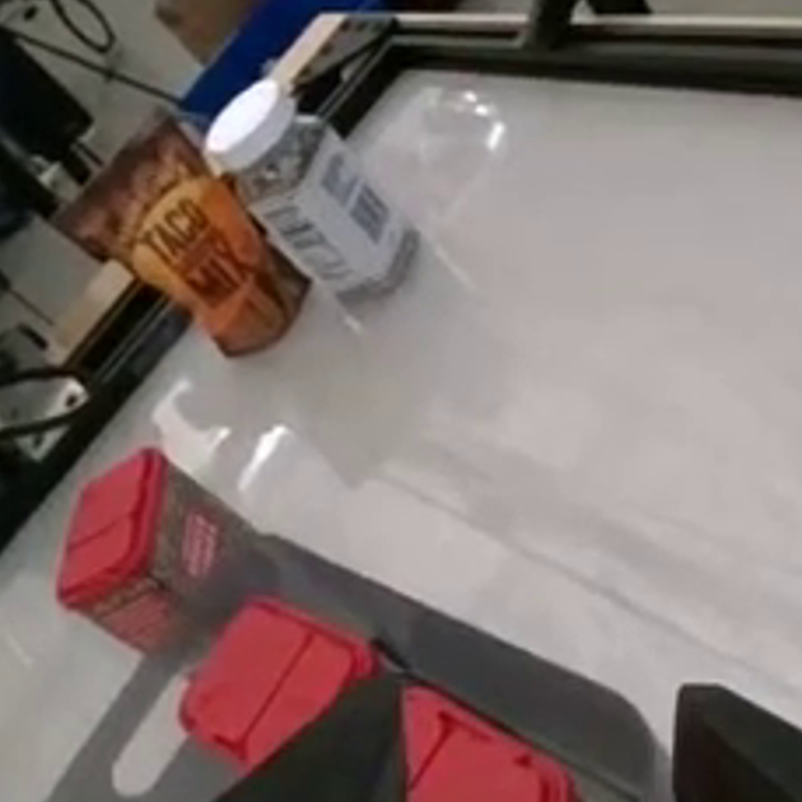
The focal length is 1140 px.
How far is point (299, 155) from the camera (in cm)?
52.4
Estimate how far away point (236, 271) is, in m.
0.589
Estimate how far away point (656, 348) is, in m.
0.443
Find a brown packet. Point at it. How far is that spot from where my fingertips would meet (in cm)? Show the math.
Where the fingertips would meet: at (544, 724), depth ≈ 10.9 cm
Brown packet: at (152, 215), depth ≈ 56.4 cm
Ahead = object depth − fingertip depth = 56.4 − 10.9 = 45.5 cm
Right of the fingertips ≈ -15.1 cm
Down from the fingertips ≈ -17.6 cm
Distance = √(ahead² + right² + down²) = √(45.5² + (-15.1)² + (-17.6)²) = 51.1 cm
